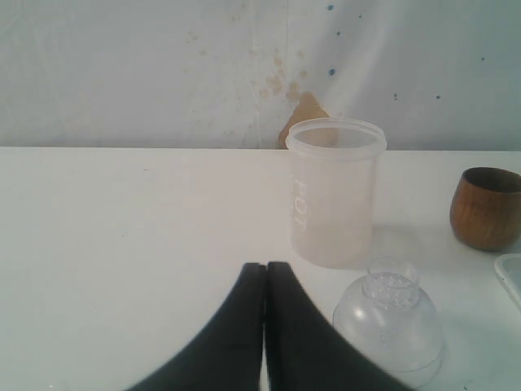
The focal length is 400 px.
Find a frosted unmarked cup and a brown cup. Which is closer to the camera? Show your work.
Frosted unmarked cup: pixel (334, 152), depth ≈ 36.7 cm
Brown cup: pixel (485, 208), depth ≈ 42.2 cm
Depths: 36.7 < 42.2
Closer: frosted unmarked cup
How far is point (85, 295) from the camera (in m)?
0.402
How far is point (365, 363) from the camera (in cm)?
6.8
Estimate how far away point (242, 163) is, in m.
0.686
